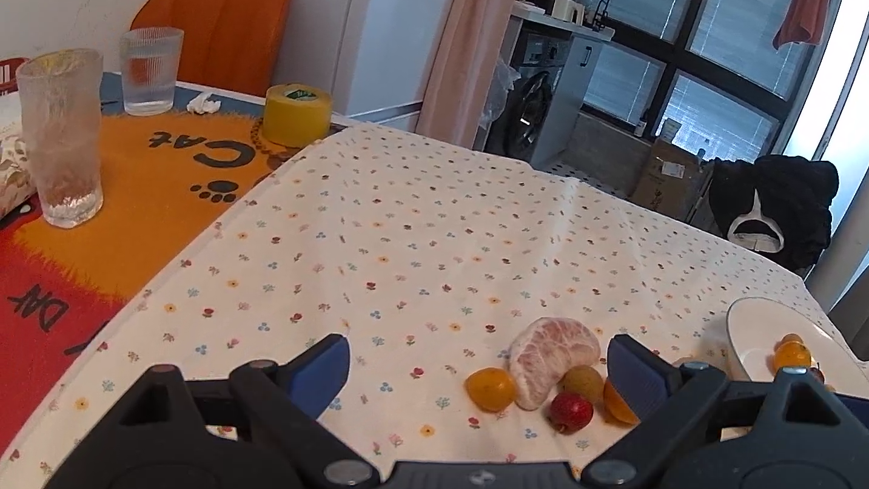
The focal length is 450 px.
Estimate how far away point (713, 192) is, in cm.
120.1
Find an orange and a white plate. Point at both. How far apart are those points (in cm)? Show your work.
Orange: pixel (490, 387), depth ≈ 24.0 cm
White plate: pixel (759, 321), depth ≈ 37.2 cm
Gap across the image ≈ 26.4 cm
Depth gap = 37.2 - 24.0 = 13.2 cm
Total distance = sqrt(gap across the image^2 + depth gap^2) = sqrt(26.4^2 + 13.2^2) = 29.5 cm
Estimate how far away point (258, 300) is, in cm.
25.7
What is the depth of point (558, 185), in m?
0.541
